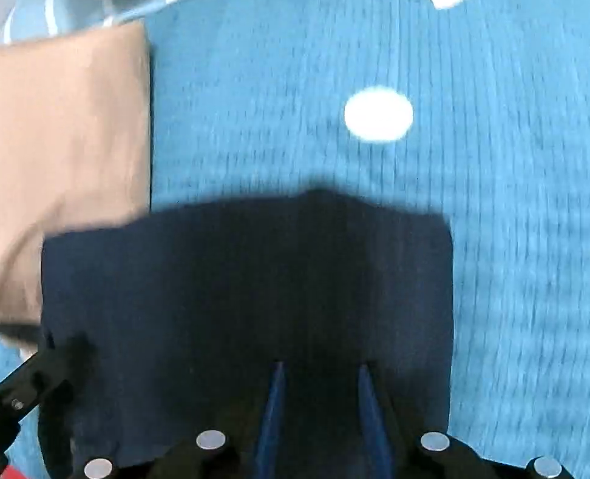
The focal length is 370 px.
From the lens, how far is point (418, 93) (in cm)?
24.1

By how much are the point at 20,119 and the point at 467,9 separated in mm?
390

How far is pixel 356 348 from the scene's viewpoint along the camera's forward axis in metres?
0.159

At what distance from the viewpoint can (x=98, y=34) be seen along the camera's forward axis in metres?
0.272

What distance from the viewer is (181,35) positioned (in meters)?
0.345

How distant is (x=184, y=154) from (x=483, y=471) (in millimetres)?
295

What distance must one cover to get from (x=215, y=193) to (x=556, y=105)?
0.847 ft

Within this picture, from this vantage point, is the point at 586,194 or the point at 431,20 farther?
the point at 431,20

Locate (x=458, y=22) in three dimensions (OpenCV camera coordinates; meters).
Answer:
(0.126, -0.179, 0.244)

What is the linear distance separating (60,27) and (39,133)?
31.0 cm

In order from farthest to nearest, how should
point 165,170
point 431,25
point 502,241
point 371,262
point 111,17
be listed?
point 111,17
point 165,170
point 431,25
point 502,241
point 371,262

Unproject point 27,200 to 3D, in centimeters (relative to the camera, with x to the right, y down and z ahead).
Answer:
(-22.2, -3.9, 25.3)

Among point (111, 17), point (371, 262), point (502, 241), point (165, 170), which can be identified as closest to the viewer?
point (371, 262)

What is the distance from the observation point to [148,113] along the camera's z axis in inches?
11.64

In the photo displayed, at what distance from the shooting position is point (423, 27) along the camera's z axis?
0.253m

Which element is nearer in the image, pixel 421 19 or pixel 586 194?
pixel 586 194

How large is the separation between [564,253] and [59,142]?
37.2cm

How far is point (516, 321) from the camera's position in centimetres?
18.4

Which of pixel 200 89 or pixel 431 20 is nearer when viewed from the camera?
pixel 431 20

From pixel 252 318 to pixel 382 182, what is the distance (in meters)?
0.121

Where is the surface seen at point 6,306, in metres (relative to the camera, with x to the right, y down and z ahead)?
(-0.246, 0.048, 0.244)

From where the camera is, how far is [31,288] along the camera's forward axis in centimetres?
25.3

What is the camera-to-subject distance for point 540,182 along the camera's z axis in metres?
0.198
